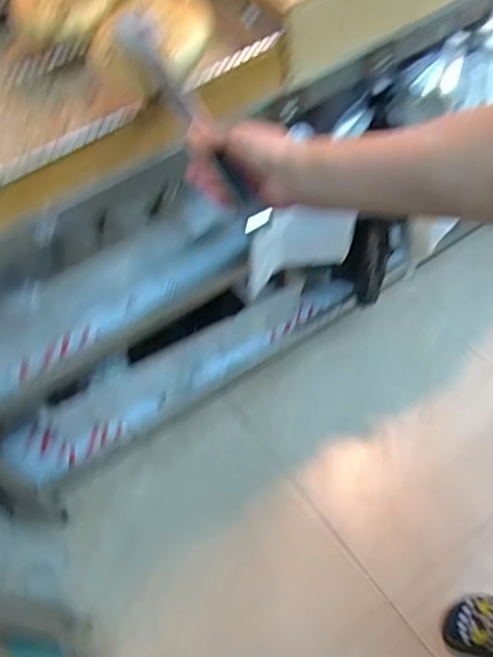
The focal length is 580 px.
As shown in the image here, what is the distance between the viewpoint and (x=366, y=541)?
1.210 metres

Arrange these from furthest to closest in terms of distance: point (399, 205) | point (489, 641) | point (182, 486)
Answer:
point (182, 486) → point (489, 641) → point (399, 205)

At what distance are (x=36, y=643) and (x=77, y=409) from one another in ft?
1.407

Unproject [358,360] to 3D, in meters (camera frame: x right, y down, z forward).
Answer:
(0.303, 0.088, 1.532)

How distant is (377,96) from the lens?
2.887 feet

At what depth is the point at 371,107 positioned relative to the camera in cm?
88.9

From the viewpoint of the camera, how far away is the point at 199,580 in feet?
3.921

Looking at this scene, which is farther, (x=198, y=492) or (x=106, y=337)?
(x=198, y=492)

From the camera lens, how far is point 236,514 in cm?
131.5

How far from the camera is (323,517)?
1235 mm

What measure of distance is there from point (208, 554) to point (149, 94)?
93.1 cm

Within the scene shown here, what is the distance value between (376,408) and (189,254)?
0.797 metres

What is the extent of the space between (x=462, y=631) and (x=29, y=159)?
3.505 ft

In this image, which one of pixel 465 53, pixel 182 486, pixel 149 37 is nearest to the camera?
pixel 149 37

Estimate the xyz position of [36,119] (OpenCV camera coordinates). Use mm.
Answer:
(-256, -253, 768)

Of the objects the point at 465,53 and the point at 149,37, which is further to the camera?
the point at 465,53

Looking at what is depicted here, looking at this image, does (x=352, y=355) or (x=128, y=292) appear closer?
(x=128, y=292)

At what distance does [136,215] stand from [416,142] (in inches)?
20.90

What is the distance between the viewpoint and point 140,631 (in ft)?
3.761

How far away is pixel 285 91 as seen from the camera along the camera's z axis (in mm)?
787

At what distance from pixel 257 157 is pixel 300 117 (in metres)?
0.352

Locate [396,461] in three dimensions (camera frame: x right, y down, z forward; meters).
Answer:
(0.351, 0.311, 1.307)

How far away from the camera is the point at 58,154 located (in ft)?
2.200
